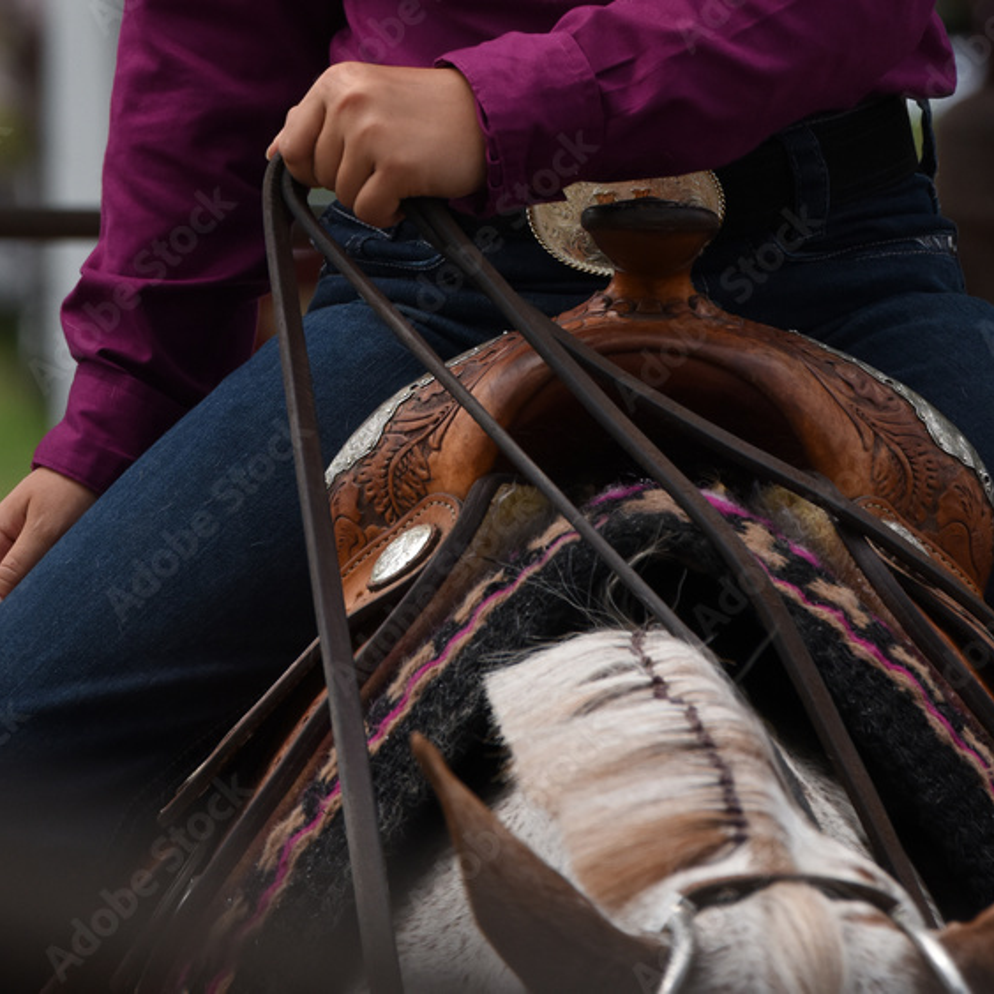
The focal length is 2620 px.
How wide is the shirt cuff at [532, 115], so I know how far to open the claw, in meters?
I'd estimate 0.079 m.
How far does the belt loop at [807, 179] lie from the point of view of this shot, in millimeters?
The depth is 1420 mm.
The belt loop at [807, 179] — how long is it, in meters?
I'd say 0.061 m.
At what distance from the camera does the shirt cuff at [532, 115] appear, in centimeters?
It's roughly 120.9 cm from the lens.
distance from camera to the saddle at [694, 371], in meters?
The camera is 1.254 m from the saddle at [694, 371].
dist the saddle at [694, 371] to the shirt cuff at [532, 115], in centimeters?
Best guess: 14.6 cm.
